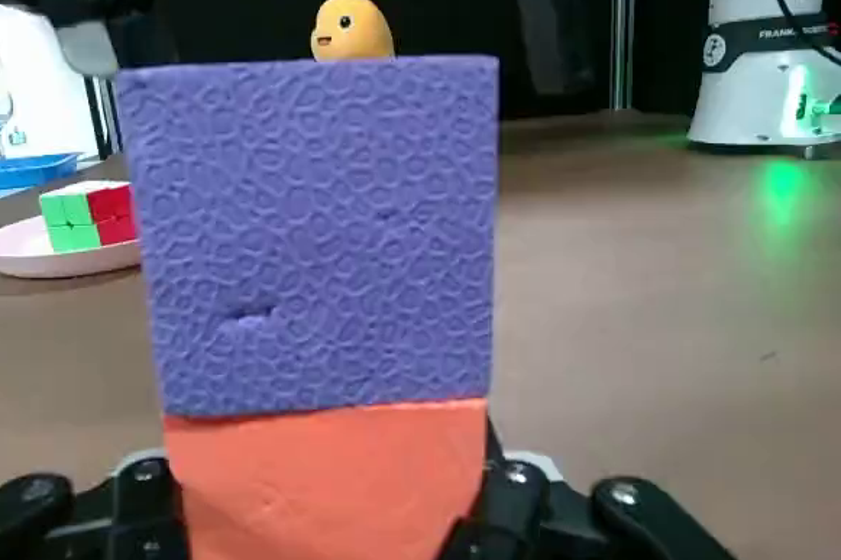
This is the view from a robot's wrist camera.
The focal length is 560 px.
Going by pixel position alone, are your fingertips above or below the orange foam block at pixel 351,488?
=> Above
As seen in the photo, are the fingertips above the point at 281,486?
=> Yes
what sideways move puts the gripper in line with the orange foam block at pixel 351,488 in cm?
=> right 0.4
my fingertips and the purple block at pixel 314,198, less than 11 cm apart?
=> Yes
